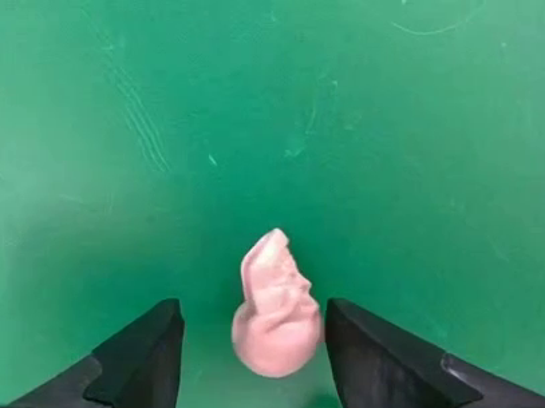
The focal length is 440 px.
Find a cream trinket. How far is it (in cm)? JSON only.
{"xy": [276, 307], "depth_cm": 10.6}
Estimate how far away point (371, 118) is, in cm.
12.1
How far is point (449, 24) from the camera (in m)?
0.12
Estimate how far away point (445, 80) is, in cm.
12.1
